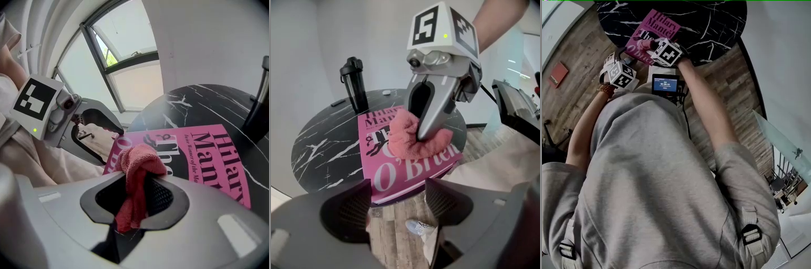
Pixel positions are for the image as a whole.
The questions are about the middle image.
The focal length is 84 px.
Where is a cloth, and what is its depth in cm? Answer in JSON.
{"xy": [407, 135], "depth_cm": 11.7}
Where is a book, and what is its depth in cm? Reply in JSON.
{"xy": [386, 180], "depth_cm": 10.6}
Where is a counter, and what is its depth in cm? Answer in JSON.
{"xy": [325, 146], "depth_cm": 20.2}
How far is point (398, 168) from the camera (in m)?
0.118
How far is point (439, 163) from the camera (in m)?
0.118
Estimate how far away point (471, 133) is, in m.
1.228
